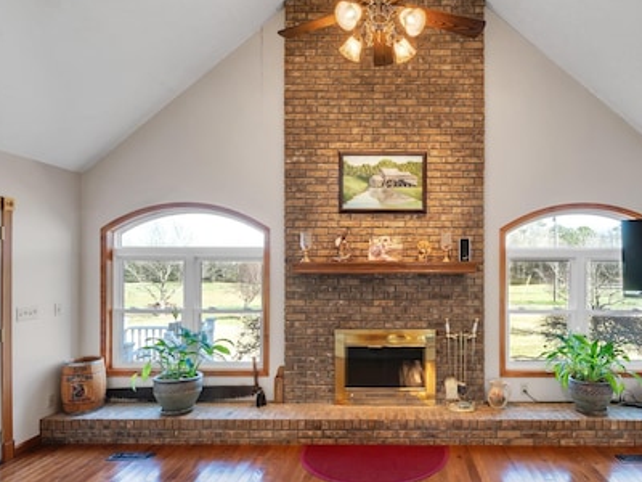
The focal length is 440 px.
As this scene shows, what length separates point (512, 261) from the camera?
170 inches

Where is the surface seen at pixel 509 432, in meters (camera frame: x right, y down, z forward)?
(1.69, 1.72, 3.67)

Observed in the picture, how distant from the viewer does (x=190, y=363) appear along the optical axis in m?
4.45

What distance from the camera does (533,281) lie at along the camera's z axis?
429 centimetres

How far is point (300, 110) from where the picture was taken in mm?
4617

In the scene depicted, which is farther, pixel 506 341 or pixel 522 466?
pixel 506 341

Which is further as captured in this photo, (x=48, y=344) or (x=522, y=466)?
(x=48, y=344)

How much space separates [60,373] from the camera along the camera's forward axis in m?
4.62

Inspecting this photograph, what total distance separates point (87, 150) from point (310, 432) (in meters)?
3.44

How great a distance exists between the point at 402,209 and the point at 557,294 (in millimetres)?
1853

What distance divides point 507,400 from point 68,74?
4740mm

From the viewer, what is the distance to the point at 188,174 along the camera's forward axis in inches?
189

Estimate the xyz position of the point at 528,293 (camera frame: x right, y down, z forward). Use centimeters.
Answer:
(216, 54, 429)

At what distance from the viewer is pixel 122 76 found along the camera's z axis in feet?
13.7

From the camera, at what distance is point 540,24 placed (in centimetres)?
389

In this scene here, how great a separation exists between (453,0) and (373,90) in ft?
3.97

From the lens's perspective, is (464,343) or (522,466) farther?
(464,343)

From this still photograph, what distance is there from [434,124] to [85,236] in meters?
3.72

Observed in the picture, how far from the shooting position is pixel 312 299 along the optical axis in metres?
4.51

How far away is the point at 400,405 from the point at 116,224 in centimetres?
342

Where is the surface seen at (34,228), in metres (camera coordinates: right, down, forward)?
(-2.50, -0.09, 4.45)
